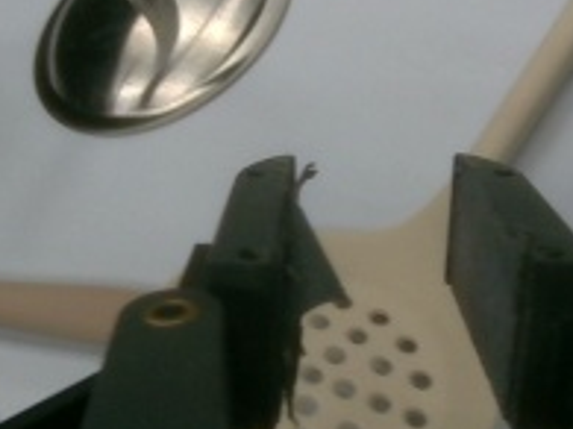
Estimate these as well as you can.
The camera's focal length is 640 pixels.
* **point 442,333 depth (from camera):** 7.6 in
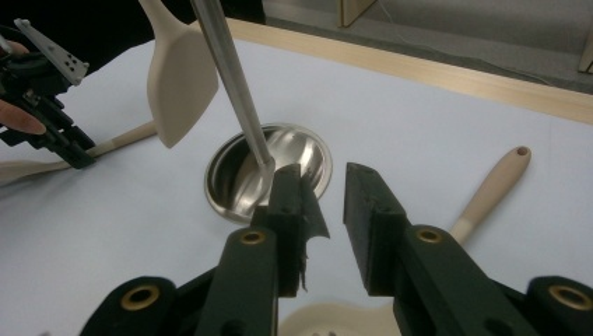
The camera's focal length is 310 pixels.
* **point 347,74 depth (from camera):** 17.5 in
